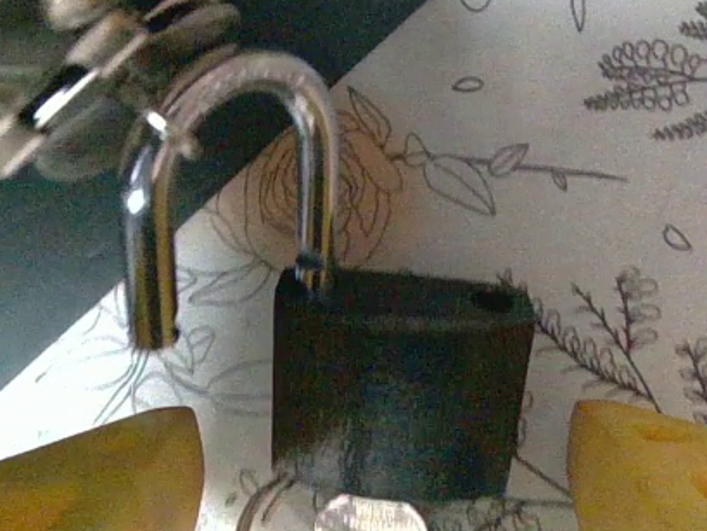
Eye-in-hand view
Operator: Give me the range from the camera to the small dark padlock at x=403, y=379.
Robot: ~3.3 inches
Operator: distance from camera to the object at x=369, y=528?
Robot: ~3.9 inches
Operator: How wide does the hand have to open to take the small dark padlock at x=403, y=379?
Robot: ~1.3 inches
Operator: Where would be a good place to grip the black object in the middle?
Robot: By the sides of its body.
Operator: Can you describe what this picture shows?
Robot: An open black padlock with a silver shackle sits between two yellow gripper fingers, over a white surface printed with flowers and leaves.
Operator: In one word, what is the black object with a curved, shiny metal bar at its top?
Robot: Padlock
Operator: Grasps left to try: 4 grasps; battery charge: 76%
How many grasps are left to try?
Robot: There are 4 grasps left to try.
